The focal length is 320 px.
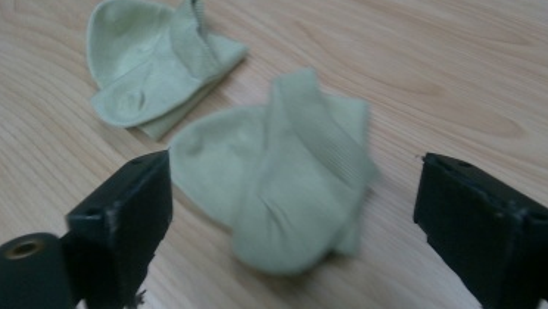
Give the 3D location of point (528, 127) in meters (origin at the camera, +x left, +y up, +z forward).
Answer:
(-0.128, 0.014, 0.166)

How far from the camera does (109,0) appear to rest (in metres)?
0.183

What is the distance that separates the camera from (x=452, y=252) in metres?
0.084

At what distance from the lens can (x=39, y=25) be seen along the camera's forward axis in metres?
0.227

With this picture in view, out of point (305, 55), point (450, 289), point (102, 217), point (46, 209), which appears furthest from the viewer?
point (305, 55)

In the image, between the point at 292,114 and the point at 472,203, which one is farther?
the point at 292,114

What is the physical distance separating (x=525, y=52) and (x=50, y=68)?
293 millimetres

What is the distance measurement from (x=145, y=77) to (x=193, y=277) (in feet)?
0.379

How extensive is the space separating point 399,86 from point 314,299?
12.3 cm

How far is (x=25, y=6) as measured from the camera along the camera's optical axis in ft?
0.784

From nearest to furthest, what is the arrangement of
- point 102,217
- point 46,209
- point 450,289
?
point 102,217, point 450,289, point 46,209

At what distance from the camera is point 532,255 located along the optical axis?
0.066 meters

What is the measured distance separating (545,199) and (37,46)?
310 millimetres

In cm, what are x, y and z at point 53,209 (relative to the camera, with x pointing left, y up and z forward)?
(11.0, -2.8, 15.5)

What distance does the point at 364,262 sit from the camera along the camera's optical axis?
5.39 inches

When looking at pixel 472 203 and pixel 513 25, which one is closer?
pixel 472 203

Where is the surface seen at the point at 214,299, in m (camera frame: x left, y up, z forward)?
(0.025, -0.061, 0.132)

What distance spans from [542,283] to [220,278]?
10.7cm

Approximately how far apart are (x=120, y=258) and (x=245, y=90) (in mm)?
135

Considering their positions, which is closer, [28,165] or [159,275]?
[159,275]

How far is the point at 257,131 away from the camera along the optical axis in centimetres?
17.1

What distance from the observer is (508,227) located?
0.216 ft

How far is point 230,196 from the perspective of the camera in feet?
0.507
